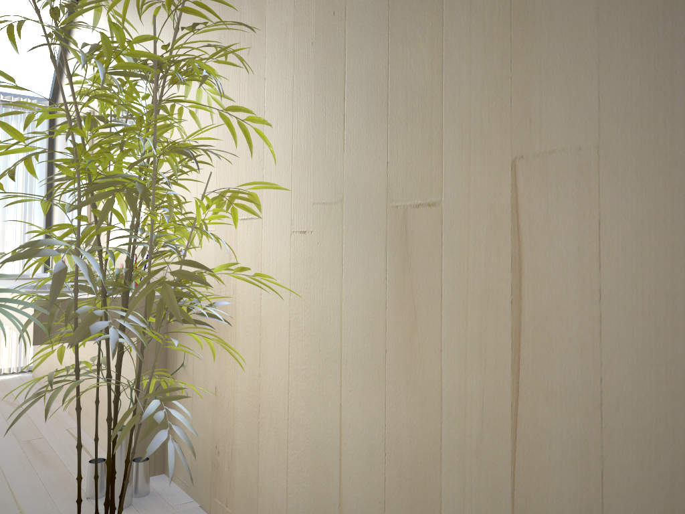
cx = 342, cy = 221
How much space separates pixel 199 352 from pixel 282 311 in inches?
26.0

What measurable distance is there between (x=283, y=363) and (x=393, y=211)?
0.67 metres

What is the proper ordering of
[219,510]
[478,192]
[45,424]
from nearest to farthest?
[478,192], [219,510], [45,424]

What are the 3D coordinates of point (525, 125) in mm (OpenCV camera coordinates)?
(350, -184, 1133)

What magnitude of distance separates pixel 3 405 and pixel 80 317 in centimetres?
178

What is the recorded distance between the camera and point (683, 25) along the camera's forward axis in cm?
91

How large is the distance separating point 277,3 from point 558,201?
124 centimetres

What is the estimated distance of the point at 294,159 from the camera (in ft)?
5.92

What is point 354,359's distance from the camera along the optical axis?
1532 millimetres

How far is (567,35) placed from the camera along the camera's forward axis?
107cm

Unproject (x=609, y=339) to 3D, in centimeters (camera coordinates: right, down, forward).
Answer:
(44, 20, 98)

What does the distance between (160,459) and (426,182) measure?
1924 millimetres

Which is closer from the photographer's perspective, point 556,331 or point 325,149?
point 556,331

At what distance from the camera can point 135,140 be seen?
160 centimetres

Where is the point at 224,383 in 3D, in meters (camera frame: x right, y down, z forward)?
(-0.42, 0.58, 2.13)

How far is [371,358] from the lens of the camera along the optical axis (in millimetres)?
1476

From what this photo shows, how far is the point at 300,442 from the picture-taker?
5.65 ft

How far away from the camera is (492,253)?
1186 millimetres

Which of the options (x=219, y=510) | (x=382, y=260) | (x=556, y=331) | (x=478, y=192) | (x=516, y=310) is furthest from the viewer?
(x=219, y=510)

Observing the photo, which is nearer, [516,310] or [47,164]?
[516,310]

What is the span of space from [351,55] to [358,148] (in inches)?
10.1

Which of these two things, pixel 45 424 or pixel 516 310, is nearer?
pixel 516 310

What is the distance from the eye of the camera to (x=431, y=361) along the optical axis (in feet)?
4.29
